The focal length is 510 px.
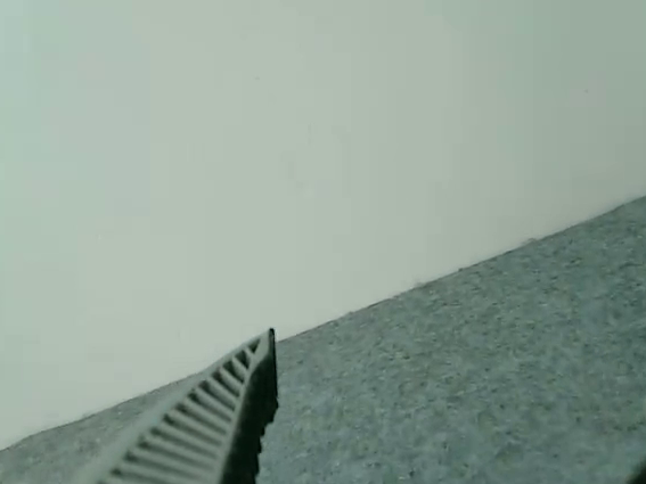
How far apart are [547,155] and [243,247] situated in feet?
1.011

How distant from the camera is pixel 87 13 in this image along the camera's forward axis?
431mm

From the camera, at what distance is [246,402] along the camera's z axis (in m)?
0.096

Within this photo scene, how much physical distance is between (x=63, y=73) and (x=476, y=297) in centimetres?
41.2

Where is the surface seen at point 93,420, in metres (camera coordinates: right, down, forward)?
(-0.236, 0.184, 0.532)

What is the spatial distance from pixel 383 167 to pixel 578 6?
219 mm

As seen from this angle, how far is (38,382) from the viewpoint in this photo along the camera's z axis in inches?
20.92

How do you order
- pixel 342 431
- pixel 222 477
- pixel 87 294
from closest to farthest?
1. pixel 222 477
2. pixel 342 431
3. pixel 87 294

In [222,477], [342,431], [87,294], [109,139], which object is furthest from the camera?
[87,294]

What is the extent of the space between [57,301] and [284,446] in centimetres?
27.4

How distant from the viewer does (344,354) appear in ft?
1.546

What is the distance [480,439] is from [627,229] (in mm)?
271

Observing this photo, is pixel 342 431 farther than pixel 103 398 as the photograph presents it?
No

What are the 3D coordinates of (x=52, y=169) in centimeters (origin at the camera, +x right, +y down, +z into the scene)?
(-24.1, -6.5, 46.7)

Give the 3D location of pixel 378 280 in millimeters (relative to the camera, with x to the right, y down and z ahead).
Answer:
(57, 40, 525)

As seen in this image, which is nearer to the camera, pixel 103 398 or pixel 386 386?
pixel 386 386

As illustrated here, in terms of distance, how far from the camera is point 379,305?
20.56 inches

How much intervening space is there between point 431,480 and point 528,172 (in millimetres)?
313

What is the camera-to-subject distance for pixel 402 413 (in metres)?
0.377

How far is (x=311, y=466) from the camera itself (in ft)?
1.198

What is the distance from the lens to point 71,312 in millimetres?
510

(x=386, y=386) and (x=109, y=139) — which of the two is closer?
(x=386, y=386)

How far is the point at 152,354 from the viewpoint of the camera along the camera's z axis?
53.2cm
